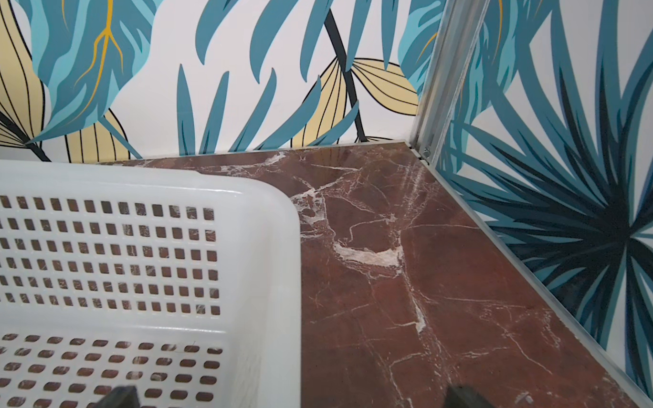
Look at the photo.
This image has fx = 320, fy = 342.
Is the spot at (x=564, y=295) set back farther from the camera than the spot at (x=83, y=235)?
Yes
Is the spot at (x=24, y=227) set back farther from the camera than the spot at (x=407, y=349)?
No
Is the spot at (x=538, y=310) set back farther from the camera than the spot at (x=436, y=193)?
No
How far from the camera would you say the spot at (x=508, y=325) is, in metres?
Roughly 0.265m
